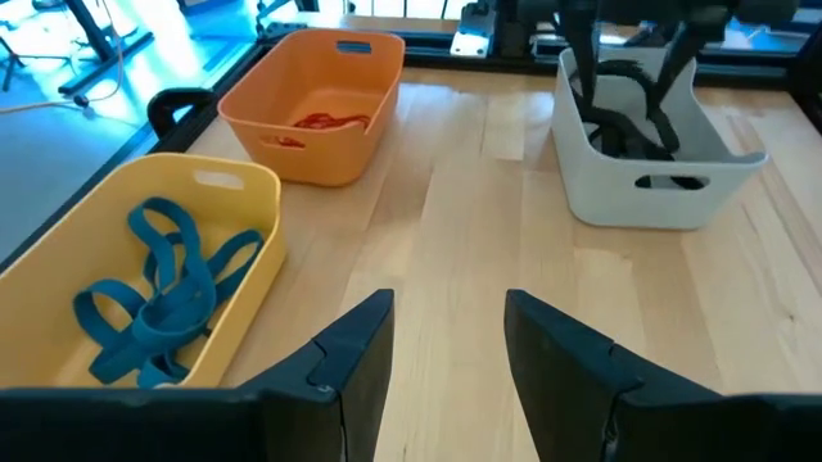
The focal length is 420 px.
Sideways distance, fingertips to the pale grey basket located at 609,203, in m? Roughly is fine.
0.16 meters to the right, roughly.
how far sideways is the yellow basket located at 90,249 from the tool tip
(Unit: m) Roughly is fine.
Just about 0.26 meters to the left.
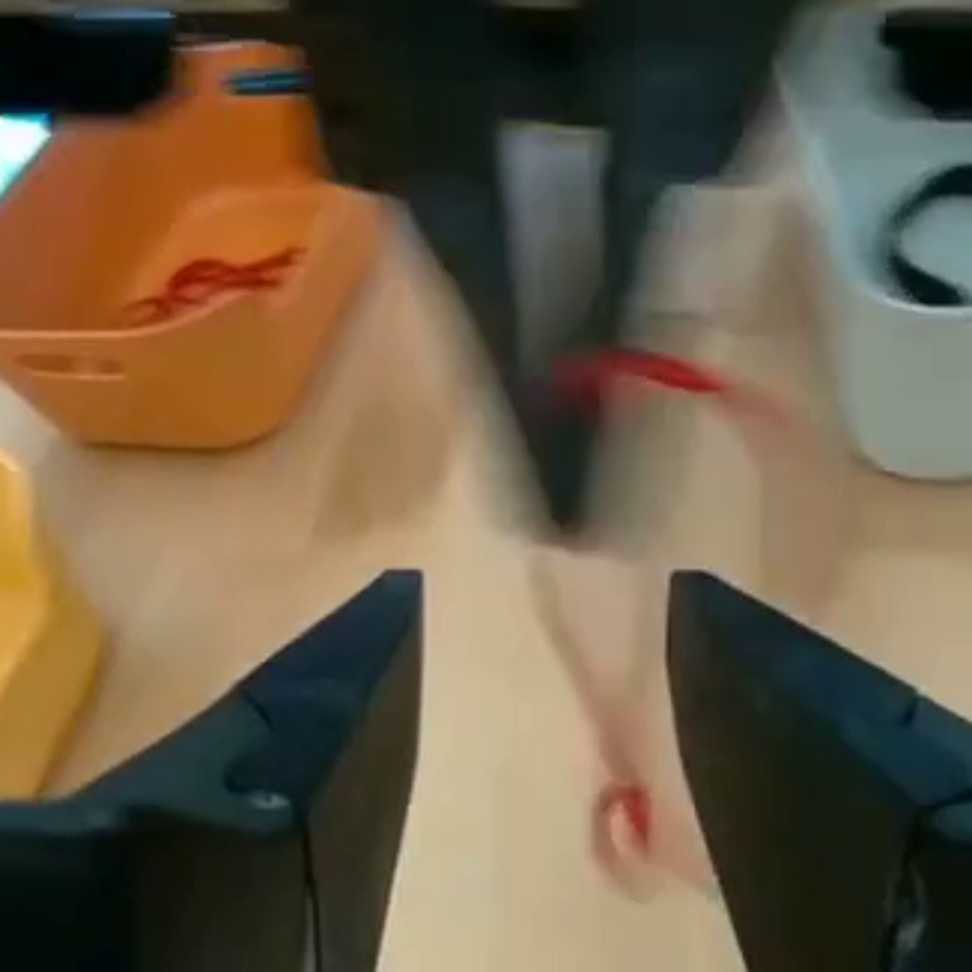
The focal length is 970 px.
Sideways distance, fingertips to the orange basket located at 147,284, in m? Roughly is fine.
0.17 meters to the left, roughly.
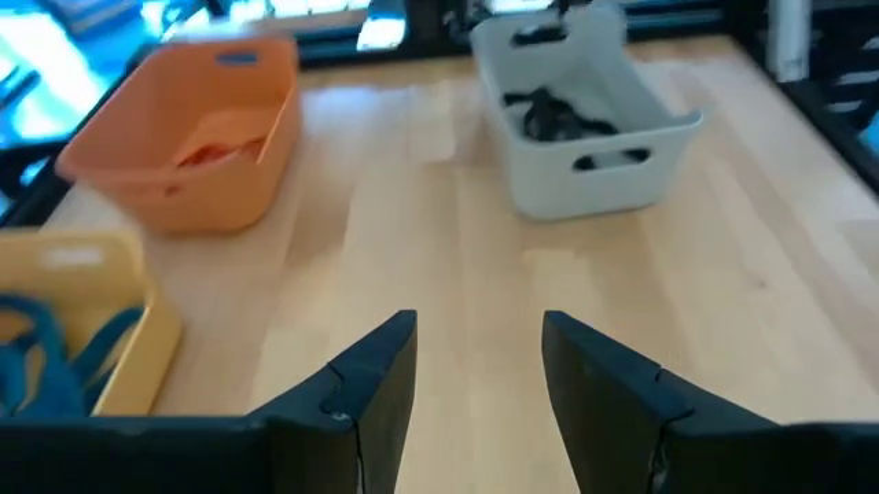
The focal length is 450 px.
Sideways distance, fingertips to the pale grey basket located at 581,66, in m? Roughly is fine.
0.13 meters to the right, roughly.
